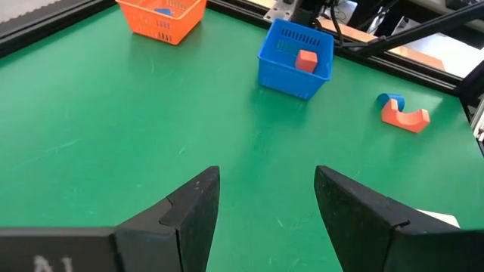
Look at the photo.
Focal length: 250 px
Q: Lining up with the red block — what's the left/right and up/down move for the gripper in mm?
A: Slide 98 mm right and 38 mm up.
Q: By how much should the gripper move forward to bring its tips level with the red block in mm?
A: 352 mm ahead.
